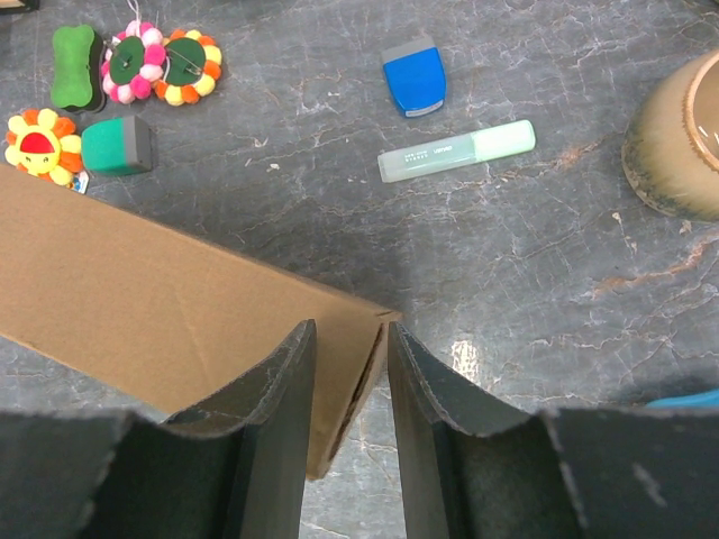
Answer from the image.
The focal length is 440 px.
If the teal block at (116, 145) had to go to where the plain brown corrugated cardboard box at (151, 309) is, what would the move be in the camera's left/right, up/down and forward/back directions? right by 11.3 centimetres, then down by 11.9 centimetres, then back by 17.7 centimetres
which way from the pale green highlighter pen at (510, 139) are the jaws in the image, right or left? left
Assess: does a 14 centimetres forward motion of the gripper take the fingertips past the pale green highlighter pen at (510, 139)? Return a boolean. false
